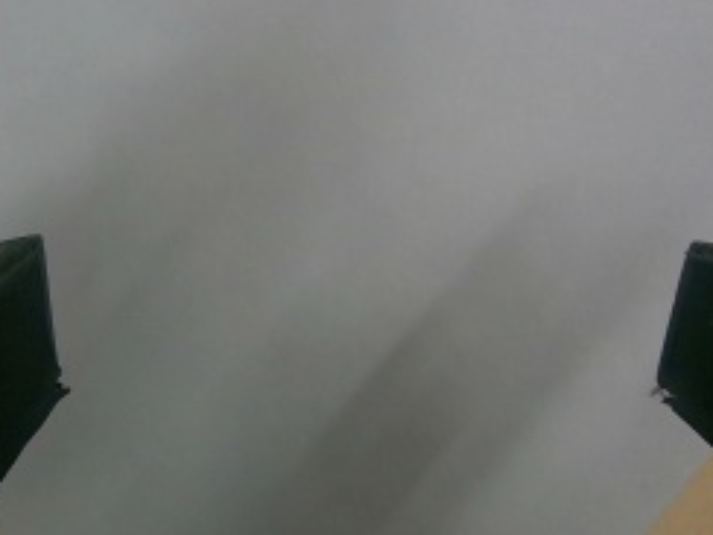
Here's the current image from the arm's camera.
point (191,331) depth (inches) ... 5.5
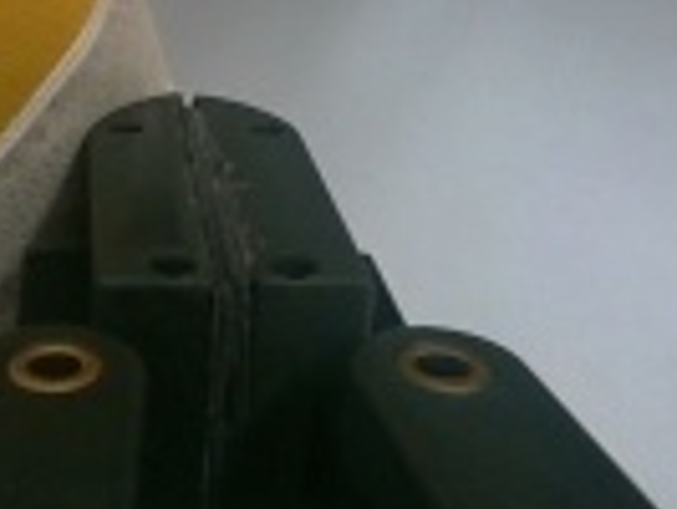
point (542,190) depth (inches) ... 6.7
